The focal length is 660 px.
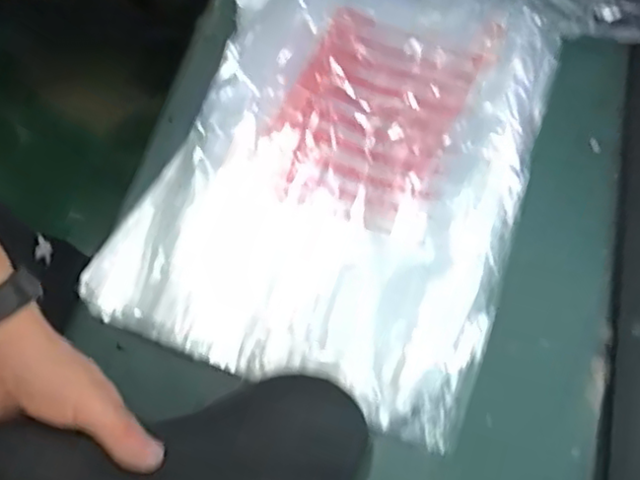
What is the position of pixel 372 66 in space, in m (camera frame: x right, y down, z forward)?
(0.053, -0.175, 0.648)

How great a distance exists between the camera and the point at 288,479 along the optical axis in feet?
1.50

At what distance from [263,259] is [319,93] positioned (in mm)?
180

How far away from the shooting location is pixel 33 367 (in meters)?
0.42

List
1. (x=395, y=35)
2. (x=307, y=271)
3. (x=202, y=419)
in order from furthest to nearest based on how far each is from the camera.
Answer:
(x=395, y=35) > (x=307, y=271) > (x=202, y=419)

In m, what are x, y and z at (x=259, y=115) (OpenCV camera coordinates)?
(-0.056, -0.118, 0.616)

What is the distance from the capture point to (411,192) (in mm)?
594

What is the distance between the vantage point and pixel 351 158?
617 millimetres

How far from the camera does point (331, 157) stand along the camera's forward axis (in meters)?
0.62

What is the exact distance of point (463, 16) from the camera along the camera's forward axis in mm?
648

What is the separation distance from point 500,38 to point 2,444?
0.54 m

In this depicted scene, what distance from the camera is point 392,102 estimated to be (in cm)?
63.3

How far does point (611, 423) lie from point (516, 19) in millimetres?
380

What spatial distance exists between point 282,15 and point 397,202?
23.9 centimetres

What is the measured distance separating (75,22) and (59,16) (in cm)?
4.0

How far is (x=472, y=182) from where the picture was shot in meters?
0.59

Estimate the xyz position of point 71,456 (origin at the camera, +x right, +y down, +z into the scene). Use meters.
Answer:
(-0.158, 0.137, 0.437)

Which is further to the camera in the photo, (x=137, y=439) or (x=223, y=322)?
(x=223, y=322)

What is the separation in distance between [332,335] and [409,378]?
7.2 centimetres

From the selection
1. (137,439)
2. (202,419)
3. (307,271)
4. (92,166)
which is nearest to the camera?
(137,439)

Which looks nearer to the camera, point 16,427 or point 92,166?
point 16,427

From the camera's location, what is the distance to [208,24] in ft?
2.32

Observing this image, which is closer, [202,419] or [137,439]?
[137,439]
